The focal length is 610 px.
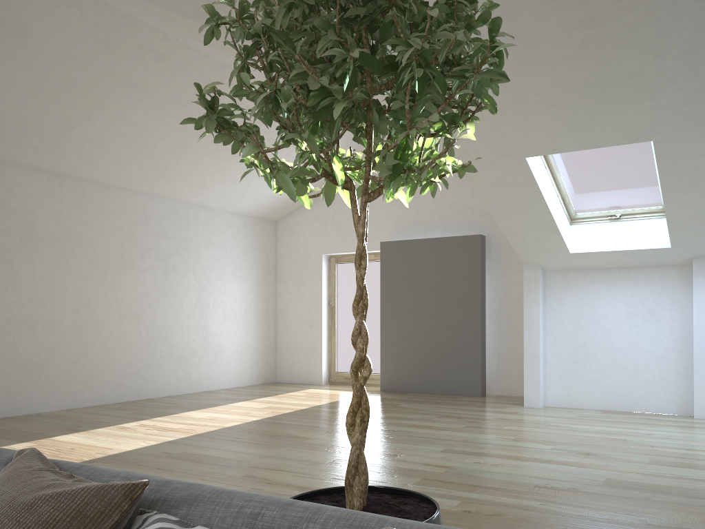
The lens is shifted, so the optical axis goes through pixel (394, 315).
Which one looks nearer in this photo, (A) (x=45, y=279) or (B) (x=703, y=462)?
(B) (x=703, y=462)

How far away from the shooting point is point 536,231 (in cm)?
661

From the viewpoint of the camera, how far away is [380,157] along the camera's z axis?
1397 millimetres

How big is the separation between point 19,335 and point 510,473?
5643 millimetres

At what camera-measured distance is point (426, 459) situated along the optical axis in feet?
15.0

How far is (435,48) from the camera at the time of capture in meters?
1.21

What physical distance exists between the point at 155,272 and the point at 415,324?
369 cm

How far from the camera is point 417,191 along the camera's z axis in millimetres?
9266

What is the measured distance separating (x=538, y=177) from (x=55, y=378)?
5.84 meters

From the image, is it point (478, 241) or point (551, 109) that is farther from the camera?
point (478, 241)

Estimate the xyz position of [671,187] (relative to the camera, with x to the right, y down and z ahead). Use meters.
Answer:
(2.48, -1.14, 5.47)

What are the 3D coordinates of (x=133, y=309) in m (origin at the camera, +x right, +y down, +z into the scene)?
(-3.44, -0.07, 8.04)

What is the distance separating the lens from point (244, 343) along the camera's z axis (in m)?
9.88

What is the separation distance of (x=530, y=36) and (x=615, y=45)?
0.57m

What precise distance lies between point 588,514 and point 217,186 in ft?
23.4

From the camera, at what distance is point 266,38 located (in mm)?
1432

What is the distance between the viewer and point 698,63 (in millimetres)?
4129

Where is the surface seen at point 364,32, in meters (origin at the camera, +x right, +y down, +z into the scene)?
(-0.07, -0.62, 1.34)

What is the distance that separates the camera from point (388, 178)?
141 centimetres

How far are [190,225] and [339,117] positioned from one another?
8.15m

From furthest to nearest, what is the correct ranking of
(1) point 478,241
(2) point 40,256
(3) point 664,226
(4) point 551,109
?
(1) point 478,241, (2) point 40,256, (3) point 664,226, (4) point 551,109

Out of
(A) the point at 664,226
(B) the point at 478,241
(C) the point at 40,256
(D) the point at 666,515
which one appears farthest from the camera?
(B) the point at 478,241

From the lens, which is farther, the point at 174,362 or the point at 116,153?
the point at 174,362
